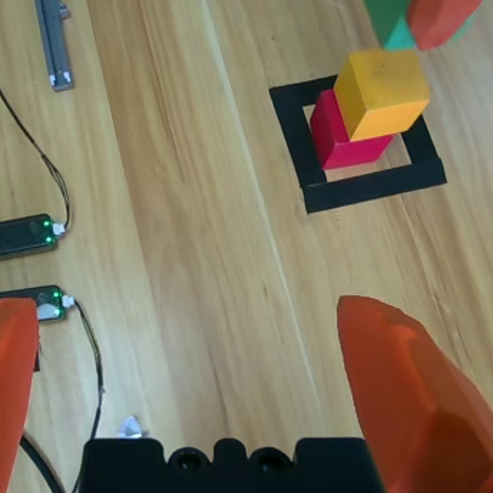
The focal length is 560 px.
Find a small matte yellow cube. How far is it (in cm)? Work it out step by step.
Location: (381, 86)
Edge pixels: (338, 100), (426, 82)
Size in the image = sqrt((426 - 338)^2 + (100 - 82)^2) = 90 px
Actual size: about 5.1 cm
Distance = focal length * actual size / size in the image = 560 * 5.1 / 90 = 31.7 cm
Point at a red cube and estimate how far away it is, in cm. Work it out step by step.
Location: (340, 152)
Edge pixels: (312, 116), (370, 163)
Size in the image = sqrt((370 - 312)^2 + (163 - 116)^2) = 75 px
Actual size: about 5.3 cm
Distance = focal length * actual size / size in the image = 560 * 5.3 / 75 = 39.6 cm
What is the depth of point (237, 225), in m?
0.396
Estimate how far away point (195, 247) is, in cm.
39.4
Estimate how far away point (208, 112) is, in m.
0.416
